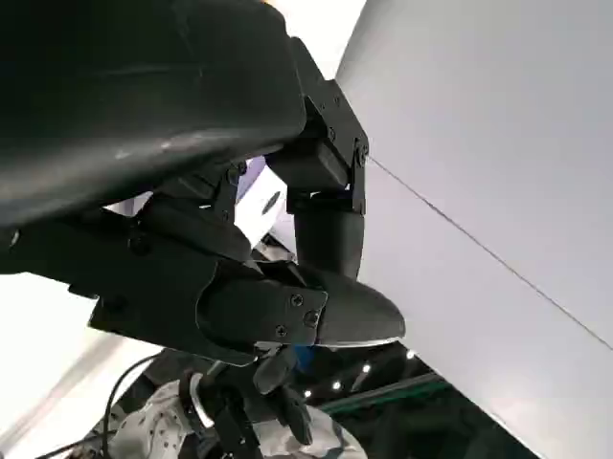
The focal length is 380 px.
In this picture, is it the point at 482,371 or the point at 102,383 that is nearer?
the point at 102,383

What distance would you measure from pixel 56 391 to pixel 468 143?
1.935ft

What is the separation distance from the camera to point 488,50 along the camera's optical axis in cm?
44.5

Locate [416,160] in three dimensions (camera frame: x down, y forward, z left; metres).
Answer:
(-0.112, 0.593, -0.164)

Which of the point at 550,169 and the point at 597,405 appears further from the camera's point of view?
the point at 597,405

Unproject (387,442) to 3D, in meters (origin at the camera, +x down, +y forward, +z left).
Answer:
(2.274, 4.005, -0.810)

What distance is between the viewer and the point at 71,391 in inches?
17.04

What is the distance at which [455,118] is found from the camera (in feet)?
1.70

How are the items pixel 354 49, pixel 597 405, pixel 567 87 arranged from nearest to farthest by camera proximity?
1. pixel 567 87
2. pixel 354 49
3. pixel 597 405

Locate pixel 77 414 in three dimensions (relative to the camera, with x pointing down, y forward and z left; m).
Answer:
(0.254, 0.512, 0.322)

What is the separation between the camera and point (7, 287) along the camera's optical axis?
0.22 meters

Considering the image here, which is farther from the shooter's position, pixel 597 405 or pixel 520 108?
pixel 597 405

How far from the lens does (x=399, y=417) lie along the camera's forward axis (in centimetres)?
389.4

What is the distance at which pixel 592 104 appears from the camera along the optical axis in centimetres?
42.5

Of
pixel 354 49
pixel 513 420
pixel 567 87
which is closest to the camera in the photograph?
pixel 567 87

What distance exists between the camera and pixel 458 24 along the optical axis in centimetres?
44.3

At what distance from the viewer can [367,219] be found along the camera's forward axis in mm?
728

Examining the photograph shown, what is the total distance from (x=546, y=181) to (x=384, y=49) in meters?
0.28

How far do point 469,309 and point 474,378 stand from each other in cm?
22.3

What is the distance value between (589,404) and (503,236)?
399 millimetres

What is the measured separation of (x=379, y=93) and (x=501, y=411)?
76.4 cm

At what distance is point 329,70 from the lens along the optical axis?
1.735 feet

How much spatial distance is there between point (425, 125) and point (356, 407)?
413.1 centimetres
